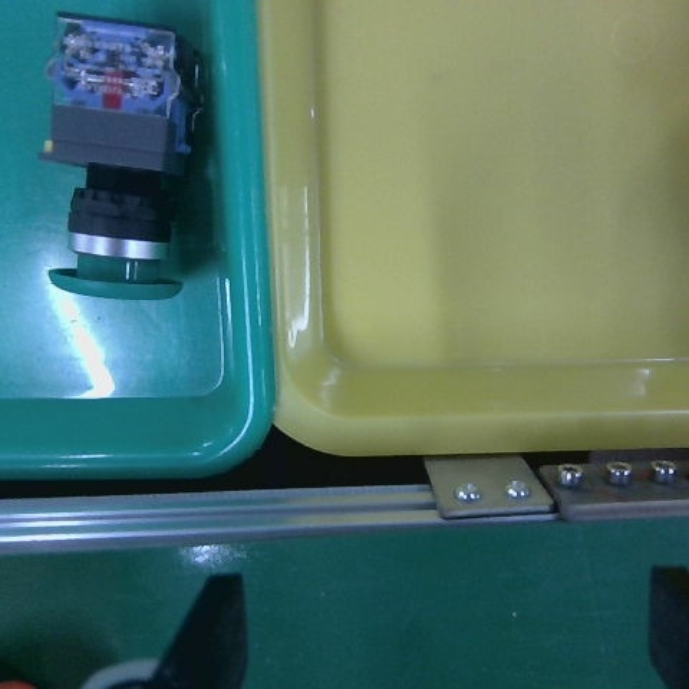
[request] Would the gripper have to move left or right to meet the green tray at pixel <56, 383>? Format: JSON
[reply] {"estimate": "left"}
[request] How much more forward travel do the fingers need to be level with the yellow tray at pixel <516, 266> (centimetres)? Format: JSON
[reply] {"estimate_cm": 8.8}
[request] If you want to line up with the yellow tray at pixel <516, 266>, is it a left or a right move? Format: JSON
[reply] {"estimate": "right"}
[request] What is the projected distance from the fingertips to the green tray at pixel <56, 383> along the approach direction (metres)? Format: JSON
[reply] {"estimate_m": 0.079}
